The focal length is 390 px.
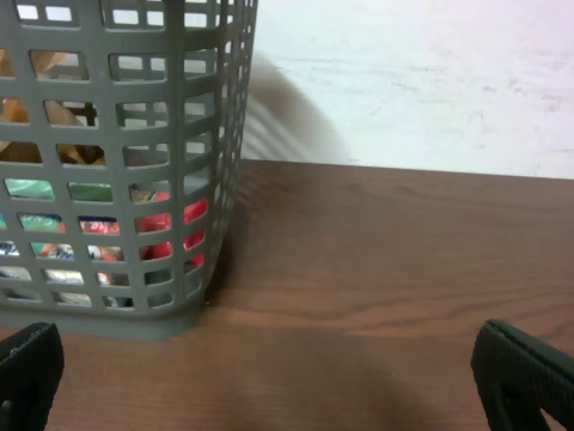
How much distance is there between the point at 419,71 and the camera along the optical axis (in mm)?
552

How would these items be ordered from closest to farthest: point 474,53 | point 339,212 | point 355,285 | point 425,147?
point 355,285
point 339,212
point 474,53
point 425,147

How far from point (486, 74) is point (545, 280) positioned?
30.3cm

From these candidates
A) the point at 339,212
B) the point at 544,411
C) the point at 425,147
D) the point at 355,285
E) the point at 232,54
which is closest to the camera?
the point at 544,411

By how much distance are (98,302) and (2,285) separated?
0.068 metres

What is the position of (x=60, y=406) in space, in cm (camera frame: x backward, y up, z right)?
(-25.0, -12.7, -15.1)

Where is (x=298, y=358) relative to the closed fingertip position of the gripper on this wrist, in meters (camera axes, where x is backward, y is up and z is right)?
(-0.204, -0.076, 0.013)

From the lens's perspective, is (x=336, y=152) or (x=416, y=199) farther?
(x=336, y=152)

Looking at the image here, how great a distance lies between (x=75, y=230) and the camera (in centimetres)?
22.5

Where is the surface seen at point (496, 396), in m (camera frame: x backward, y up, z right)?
(-0.083, -0.038, 0.044)

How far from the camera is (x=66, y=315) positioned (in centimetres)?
28.5

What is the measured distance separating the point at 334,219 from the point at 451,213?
0.518 feet

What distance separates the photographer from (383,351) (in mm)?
311

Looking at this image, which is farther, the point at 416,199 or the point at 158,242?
the point at 416,199

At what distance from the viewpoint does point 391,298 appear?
0.365m

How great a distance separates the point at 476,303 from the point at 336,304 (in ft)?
0.432

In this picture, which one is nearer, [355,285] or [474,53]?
[355,285]

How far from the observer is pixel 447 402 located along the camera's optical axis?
276 millimetres

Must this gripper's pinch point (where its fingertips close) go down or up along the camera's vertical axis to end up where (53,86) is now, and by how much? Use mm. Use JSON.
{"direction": "up", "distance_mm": 94}

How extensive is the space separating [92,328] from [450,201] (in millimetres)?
461

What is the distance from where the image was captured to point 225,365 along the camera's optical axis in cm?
28.9

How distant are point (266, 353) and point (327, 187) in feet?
0.993

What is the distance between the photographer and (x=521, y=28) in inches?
20.60

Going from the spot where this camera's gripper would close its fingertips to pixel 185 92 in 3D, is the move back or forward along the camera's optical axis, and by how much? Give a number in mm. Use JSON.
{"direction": "forward", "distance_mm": 96}

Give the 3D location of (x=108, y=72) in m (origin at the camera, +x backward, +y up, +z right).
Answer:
(-0.169, 0.064, -0.080)

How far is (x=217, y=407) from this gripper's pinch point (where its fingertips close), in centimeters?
19.5

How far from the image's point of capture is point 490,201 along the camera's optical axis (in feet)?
1.799
